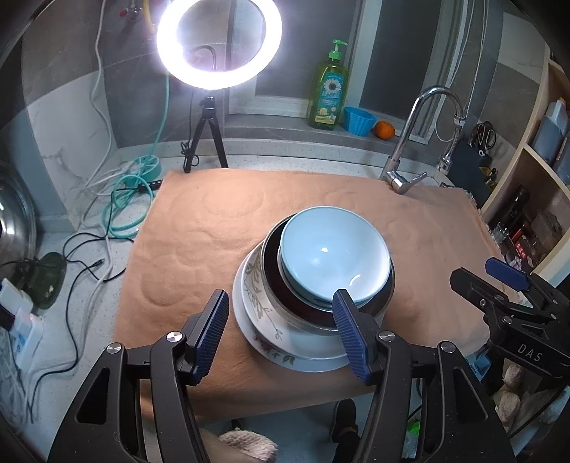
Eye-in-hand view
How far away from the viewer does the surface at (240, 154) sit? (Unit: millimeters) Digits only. 589
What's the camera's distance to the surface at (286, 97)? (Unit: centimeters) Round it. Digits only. 60
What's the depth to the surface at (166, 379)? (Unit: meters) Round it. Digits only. 0.05
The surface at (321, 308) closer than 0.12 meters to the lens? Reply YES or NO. NO.
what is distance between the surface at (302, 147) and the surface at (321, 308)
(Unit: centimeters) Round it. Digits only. 53
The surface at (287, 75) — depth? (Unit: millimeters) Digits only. 545
